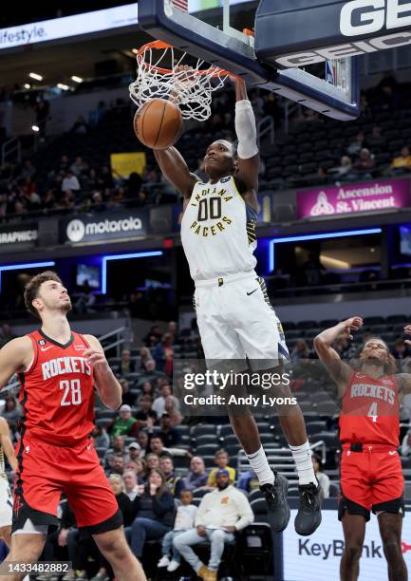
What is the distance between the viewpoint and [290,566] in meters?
11.3

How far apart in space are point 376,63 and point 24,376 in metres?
22.7

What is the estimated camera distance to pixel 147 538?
12.7 m

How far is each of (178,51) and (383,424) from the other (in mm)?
3472

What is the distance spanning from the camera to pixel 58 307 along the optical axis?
263 inches

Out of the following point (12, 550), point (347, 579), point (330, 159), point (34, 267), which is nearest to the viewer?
point (12, 550)

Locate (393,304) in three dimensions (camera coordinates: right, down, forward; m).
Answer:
(4.00, 0.29, 21.72)

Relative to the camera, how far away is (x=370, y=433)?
327 inches

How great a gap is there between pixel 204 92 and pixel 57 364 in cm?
215

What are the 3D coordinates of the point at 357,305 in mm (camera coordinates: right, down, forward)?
(3289, 319, 22109)

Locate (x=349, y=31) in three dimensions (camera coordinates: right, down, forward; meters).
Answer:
(0.85, -1.52, 5.99)

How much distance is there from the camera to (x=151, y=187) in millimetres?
24219

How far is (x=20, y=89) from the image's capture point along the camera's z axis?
108 ft

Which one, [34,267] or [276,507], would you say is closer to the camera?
[276,507]

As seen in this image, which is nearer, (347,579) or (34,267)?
(347,579)

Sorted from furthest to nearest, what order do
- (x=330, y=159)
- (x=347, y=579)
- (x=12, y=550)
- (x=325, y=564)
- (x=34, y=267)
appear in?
1. (x=34, y=267)
2. (x=330, y=159)
3. (x=325, y=564)
4. (x=347, y=579)
5. (x=12, y=550)

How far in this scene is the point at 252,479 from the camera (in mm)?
13719

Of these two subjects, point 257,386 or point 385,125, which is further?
point 385,125

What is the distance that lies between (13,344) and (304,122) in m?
20.2

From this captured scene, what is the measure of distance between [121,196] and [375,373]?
16.7 meters

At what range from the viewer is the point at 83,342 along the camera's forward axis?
6.71 meters

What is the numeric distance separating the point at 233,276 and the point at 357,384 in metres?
2.31

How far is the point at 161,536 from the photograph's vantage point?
501 inches
